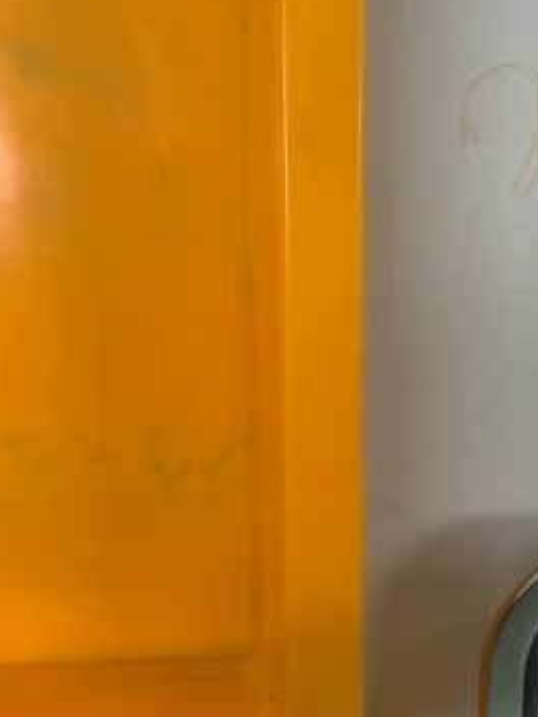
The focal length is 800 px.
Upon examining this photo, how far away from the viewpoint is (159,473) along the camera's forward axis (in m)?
0.225

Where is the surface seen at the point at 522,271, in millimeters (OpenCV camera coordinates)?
(69, -23, 225)

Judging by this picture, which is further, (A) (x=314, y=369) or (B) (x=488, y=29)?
(B) (x=488, y=29)

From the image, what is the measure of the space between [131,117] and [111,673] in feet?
0.514

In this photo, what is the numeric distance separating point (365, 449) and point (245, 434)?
0.114 feet

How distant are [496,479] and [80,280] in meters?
0.130

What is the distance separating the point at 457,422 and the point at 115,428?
9.7cm

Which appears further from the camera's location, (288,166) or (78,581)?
(78,581)

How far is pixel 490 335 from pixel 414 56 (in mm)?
76

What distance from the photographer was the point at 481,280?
22.5 cm

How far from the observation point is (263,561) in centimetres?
23.0

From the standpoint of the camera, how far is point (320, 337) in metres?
0.157

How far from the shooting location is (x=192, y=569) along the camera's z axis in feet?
0.752

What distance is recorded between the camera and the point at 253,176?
216 millimetres

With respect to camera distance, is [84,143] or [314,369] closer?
[314,369]

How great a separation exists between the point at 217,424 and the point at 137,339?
0.106 feet

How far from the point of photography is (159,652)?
0.232 metres

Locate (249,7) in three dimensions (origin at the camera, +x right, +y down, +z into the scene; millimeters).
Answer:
(-5, -88, 210)

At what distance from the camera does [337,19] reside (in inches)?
5.88

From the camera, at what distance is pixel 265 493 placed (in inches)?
8.88

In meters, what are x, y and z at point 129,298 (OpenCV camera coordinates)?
(-0.038, -0.016, 0.218)
